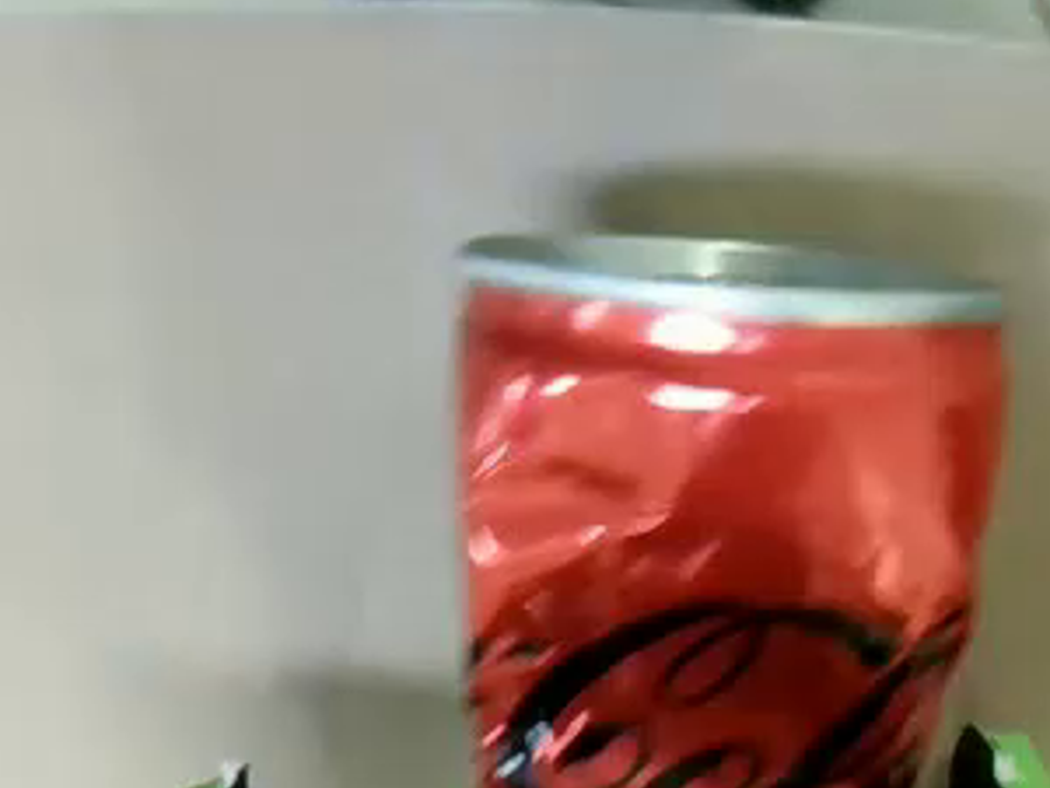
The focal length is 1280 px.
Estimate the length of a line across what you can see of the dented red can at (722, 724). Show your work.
Physical span: about 4.2 cm
Opposite edges: (473, 721), (935, 727)
Apparent span = sqrt((935 - 473)^2 + (727 - 721)^2) = 462 px
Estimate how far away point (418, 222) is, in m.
0.147
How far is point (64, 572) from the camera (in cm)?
17.2
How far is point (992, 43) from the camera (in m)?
0.127
